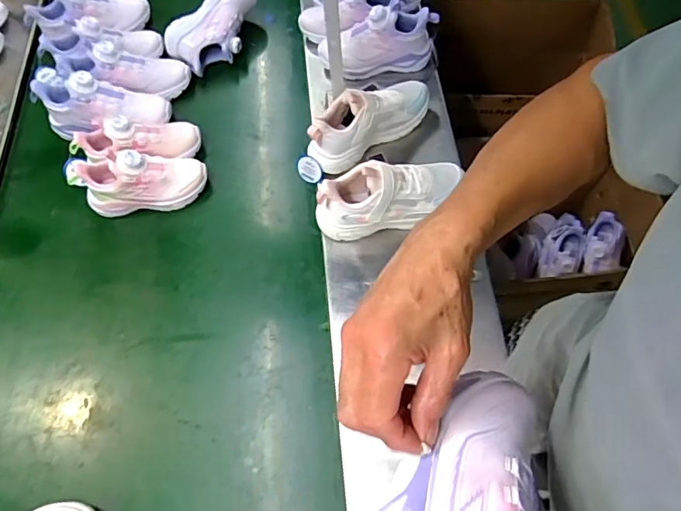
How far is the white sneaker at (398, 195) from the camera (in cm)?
71.8
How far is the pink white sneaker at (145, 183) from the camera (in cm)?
79.8
